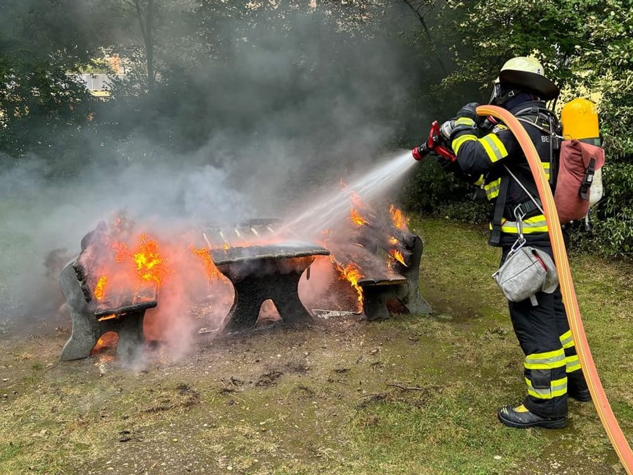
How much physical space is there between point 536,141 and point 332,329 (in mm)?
2401

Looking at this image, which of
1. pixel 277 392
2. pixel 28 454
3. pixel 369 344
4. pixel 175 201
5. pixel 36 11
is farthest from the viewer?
pixel 36 11

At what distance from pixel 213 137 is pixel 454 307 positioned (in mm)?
6191

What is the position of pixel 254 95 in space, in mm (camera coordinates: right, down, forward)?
(-1099, -2526, 9943)

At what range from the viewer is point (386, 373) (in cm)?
401

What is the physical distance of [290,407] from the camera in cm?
359

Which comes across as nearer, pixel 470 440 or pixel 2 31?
pixel 470 440

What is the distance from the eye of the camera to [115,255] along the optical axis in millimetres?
4917

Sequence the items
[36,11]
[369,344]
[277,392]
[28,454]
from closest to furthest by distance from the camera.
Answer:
[28,454]
[277,392]
[369,344]
[36,11]

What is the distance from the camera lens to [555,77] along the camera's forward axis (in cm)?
692

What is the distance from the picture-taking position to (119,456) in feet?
10.3

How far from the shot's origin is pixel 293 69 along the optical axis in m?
9.85

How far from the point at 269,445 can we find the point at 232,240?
7.56ft

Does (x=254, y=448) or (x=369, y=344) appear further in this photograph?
(x=369, y=344)

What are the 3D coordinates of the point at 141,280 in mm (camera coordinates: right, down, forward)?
(-1431, 354, 4648)

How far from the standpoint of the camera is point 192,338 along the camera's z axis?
4.62 meters

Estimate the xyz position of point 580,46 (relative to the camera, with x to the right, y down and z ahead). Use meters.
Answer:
(3.22, -2.33, 6.58)

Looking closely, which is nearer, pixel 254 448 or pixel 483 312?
pixel 254 448

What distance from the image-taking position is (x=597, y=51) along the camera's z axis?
5894 mm

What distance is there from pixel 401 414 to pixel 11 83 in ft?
30.6

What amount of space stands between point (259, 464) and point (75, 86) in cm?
892

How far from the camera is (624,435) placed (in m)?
3.17

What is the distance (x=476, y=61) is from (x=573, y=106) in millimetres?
5266
